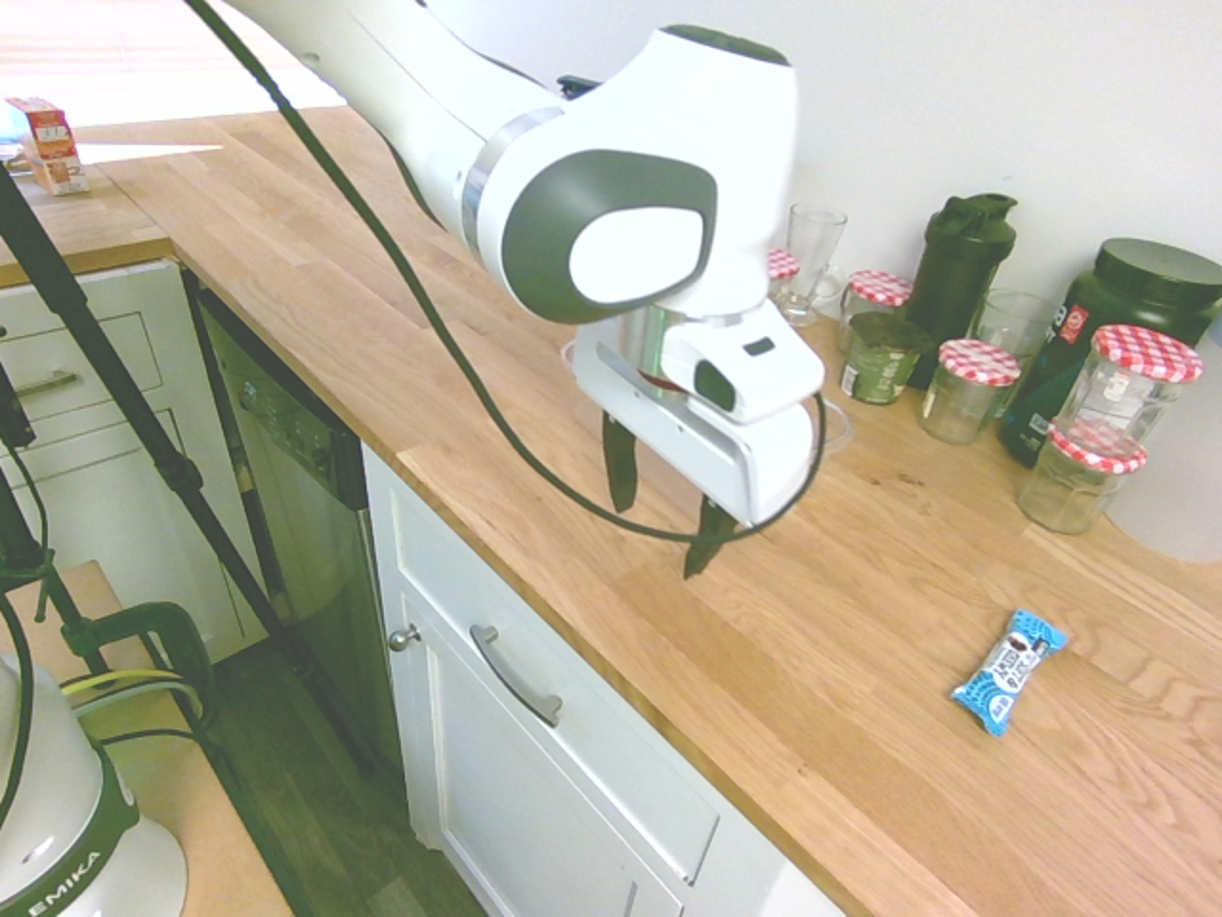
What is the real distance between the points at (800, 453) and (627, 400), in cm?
13.4
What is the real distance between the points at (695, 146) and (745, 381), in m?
0.126
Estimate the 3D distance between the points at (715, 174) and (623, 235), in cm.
6.2
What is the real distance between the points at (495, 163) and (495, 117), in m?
0.035
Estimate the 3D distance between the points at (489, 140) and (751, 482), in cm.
23.6
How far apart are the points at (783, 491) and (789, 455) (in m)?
0.026
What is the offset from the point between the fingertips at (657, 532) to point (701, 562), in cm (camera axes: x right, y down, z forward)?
3.1, 2.0, -3.3
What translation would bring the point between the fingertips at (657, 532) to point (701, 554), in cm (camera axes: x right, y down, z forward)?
2.9, 1.2, -4.5
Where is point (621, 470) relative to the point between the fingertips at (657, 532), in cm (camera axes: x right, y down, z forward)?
-2.9, -4.9, -0.5
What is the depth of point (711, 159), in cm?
36.4
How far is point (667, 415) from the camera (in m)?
0.496
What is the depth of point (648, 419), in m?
0.515
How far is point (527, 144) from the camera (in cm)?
34.5
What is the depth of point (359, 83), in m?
0.359
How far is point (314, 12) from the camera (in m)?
0.325
